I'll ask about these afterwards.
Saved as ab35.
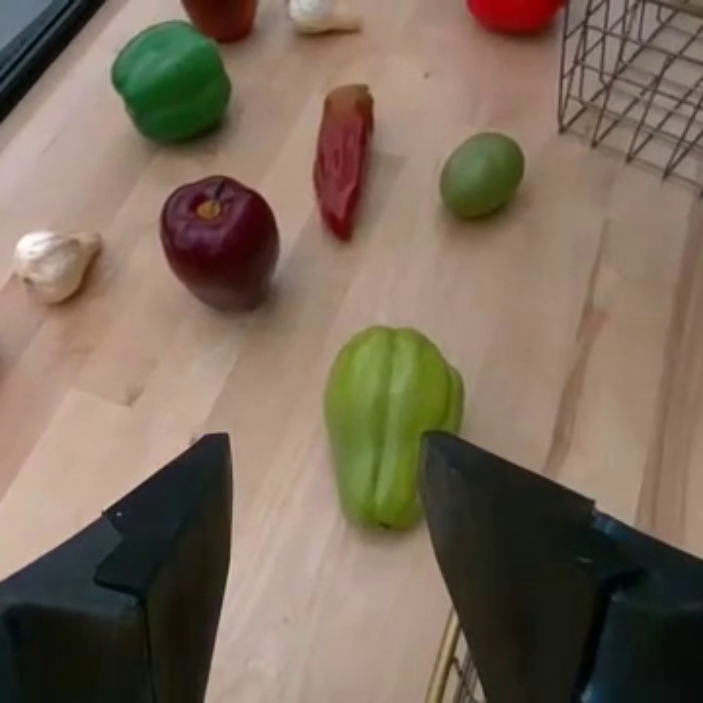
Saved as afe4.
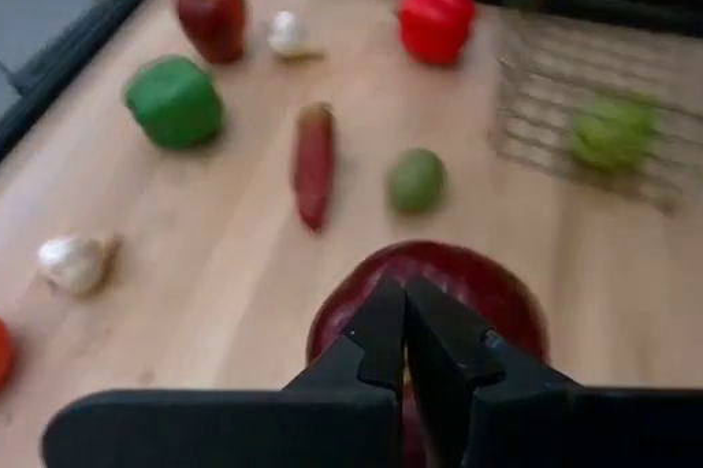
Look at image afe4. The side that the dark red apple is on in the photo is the right.
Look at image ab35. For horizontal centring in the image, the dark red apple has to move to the right.
